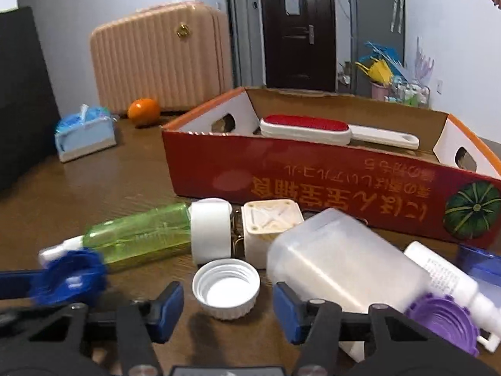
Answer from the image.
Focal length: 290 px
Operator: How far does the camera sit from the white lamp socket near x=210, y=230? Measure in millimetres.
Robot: 184 mm
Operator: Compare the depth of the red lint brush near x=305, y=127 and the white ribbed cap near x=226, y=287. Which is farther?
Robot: the red lint brush
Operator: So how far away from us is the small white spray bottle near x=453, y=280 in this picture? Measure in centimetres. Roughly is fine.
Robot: 14 cm
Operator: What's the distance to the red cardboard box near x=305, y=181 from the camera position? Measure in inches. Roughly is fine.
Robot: 9 in
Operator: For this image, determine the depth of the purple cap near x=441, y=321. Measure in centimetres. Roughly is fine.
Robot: 12 cm
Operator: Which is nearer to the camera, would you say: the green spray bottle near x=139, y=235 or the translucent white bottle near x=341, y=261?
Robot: the translucent white bottle
